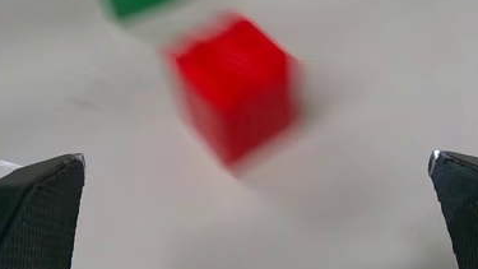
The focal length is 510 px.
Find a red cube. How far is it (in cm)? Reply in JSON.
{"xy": [237, 75], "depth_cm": 15.5}
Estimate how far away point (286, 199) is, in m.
0.163
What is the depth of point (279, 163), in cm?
17.2
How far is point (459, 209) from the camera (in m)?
0.091
